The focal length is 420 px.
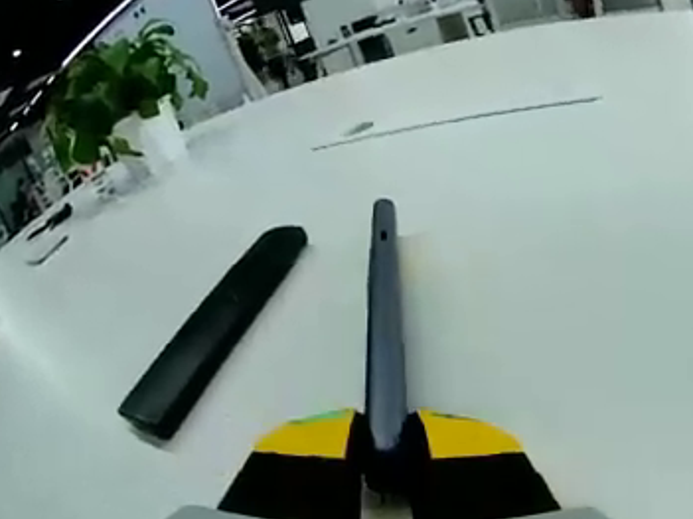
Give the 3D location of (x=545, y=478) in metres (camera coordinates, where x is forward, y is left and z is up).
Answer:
(0.093, -0.053, -0.061)

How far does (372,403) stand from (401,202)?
0.17 m

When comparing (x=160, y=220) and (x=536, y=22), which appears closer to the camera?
(x=160, y=220)

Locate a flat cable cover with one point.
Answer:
(457,117)

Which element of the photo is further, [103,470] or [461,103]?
[461,103]

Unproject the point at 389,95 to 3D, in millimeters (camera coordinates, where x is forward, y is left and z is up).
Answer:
(536, -58, 224)

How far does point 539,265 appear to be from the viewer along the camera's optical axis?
6.47 inches

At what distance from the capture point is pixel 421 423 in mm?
99

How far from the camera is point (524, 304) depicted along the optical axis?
15.0 centimetres

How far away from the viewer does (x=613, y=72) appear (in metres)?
0.34

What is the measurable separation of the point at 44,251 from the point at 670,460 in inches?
32.57

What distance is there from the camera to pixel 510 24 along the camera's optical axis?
2037 mm

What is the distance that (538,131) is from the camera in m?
0.28

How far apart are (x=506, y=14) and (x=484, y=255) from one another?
2468 millimetres

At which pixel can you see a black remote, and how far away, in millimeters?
(214,330), 192 millimeters

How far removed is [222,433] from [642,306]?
0.547 feet

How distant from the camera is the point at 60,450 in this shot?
168 mm

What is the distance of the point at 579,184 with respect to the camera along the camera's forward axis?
7.90 inches

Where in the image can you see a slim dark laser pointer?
(385, 316)

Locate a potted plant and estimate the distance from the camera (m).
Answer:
(121,101), 0.608 m

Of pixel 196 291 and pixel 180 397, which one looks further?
pixel 196 291
